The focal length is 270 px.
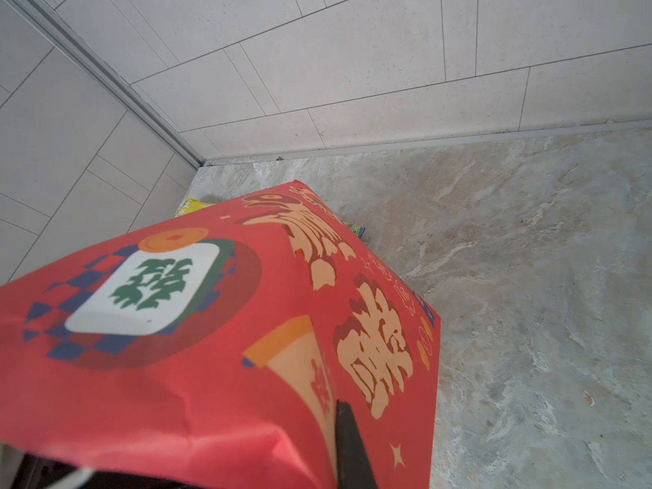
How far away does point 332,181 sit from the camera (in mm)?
507

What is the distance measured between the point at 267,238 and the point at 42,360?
7.1cm

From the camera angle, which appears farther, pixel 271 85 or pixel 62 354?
pixel 271 85

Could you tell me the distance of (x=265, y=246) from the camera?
4.35 inches

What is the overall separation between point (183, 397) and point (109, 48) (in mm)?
728

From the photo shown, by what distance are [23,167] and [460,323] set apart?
0.78 meters

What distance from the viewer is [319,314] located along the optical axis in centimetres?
10.5

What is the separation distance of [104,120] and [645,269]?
918mm

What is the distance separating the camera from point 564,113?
1.206 ft

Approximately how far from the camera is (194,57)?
1.649 ft

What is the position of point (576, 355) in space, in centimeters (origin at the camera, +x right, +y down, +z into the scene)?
(24.6, 10.2, 25.5)

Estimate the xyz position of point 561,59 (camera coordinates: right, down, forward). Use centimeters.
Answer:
(27.7, -20.2, 32.5)

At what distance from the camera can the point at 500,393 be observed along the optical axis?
0.881 feet

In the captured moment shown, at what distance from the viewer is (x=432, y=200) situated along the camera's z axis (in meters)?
0.40

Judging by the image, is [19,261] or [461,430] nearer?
[461,430]

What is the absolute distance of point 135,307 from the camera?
8.0 centimetres

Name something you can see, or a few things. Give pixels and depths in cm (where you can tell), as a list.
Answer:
- yellow packet [193, 205]
- marbled counter [570, 297]: 27.8 cm
- red paper bag [193, 339]: 7.4 cm

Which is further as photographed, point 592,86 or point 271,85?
point 271,85
